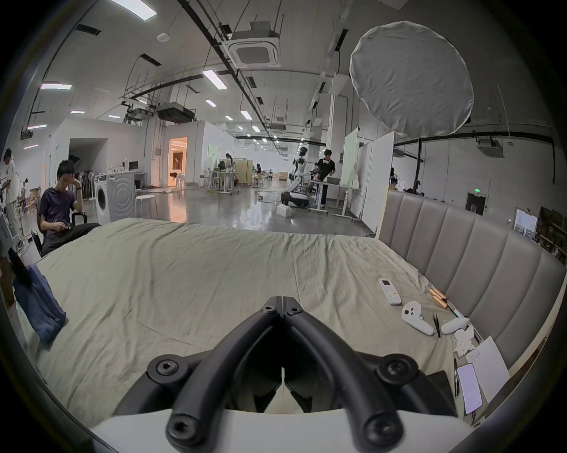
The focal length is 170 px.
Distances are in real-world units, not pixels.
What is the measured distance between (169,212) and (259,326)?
3.81 metres

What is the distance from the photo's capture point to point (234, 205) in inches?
156.38

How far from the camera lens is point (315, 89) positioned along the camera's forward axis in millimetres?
4909

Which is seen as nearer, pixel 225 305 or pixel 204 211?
pixel 225 305

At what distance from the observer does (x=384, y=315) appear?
15.88 inches

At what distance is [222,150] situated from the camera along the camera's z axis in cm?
670.8

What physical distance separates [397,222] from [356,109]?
241.52 inches

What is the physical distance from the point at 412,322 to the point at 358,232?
102.34 inches

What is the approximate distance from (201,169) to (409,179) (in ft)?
32.12

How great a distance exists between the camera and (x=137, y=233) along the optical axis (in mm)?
727

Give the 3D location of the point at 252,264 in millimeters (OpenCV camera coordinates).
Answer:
(-122, 146, 638)

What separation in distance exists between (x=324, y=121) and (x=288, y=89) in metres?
2.05

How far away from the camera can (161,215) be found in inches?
109.99

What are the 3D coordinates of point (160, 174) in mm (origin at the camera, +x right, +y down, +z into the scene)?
(-5487, -2345, 5936)

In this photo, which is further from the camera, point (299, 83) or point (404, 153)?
point (404, 153)

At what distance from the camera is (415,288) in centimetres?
50.7

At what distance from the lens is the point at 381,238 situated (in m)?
0.98

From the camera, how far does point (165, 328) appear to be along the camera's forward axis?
28.7 cm

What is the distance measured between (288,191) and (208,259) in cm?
367.9

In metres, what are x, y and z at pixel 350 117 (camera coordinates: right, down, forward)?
(2.396, -3.943, 4.880)

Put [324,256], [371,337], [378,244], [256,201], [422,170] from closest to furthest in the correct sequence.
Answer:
[371,337]
[324,256]
[378,244]
[256,201]
[422,170]

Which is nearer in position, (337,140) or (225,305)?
(225,305)

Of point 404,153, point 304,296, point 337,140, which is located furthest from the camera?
point 404,153
